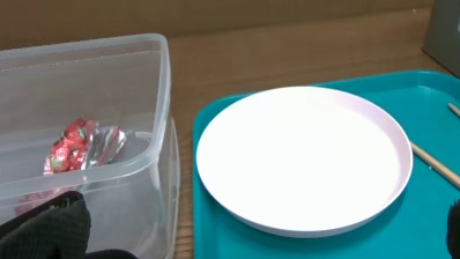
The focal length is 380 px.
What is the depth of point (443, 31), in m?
0.479
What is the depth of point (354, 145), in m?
0.349
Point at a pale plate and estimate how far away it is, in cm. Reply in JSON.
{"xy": [304, 157], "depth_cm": 34.1}
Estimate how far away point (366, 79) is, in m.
0.432
